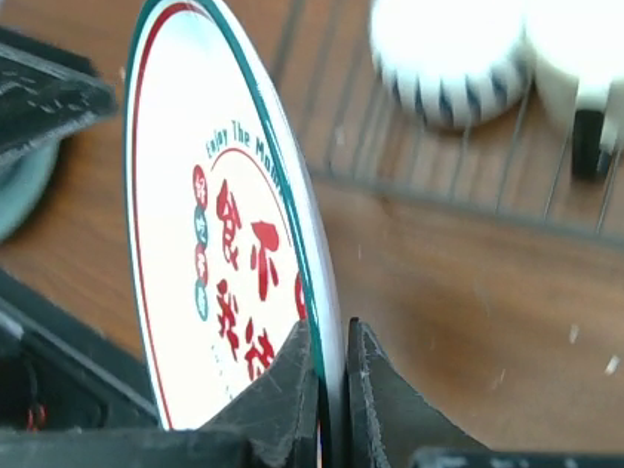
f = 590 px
striped bowl position in the image = (448, 28)
